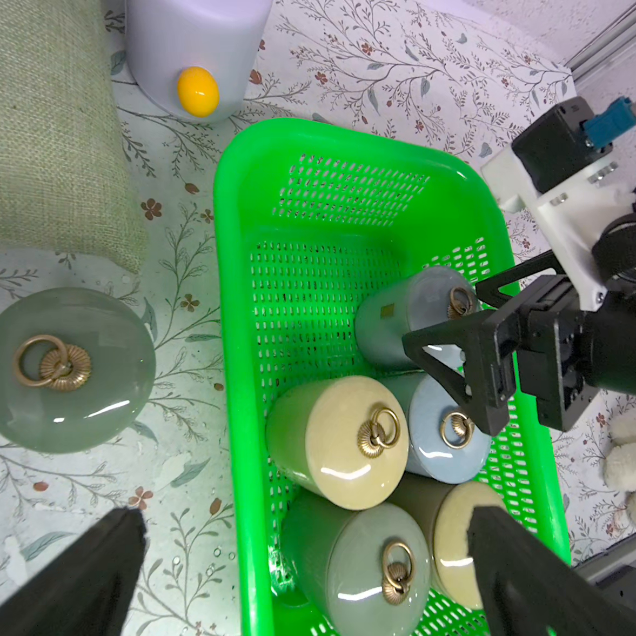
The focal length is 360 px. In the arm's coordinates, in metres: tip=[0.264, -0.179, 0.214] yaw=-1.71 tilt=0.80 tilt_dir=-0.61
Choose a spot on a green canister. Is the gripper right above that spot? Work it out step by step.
Green canister: pixel (357, 555)
Where the gripper would land: (231, 467)
Error right in the image ≈ 0.079 m
Error up in the image ≈ -0.052 m
Image right, in the arm's axes = (cos(yaw), sin(yaw)) = (cos(-1.71), sin(-1.71)) = (-0.139, -0.990)
Image up, in the arm's axes = (-sin(yaw), cos(yaw)) = (0.990, -0.139)
Move = error right × image right + error up × image up = 0.079 × (-0.139, -0.990) + (-0.052) × (0.990, -0.139) = (-0.062, -0.071) m
Goal = tip + move = (0.264, -0.179) + (-0.062, -0.071) = (0.202, -0.250) m
Distance to move = √((-0.062)² + (-0.071)²) = 0.094 m
Lined up (within 0.02 m)? 0.094 ≥ 0.02, so no
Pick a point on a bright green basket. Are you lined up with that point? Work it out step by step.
Bright green basket: pixel (342, 208)
Where the gripper would land: (231, 467)
Error right in the image ≈ 0.104 m
Error up in the image ≈ 0.197 m
Image right, in the arm's axes = (cos(yaw), sin(yaw)) = (cos(-1.71), sin(-1.71)) = (-0.139, -0.990)
Image up, in the arm's axes = (-sin(yaw), cos(yaw)) = (0.990, -0.139)
Move = error right × image right + error up × image up = 0.104 × (-0.139, -0.990) + 0.197 × (0.990, -0.139) = (0.181, -0.130) m
Goal = tip + move = (0.264, -0.179) + (0.181, -0.130) = (0.445, -0.309) m
Distance to move = √(0.181² + (-0.130)²) = 0.223 m
Lined up (within 0.02 m)? 0.223 ≥ 0.02, so no
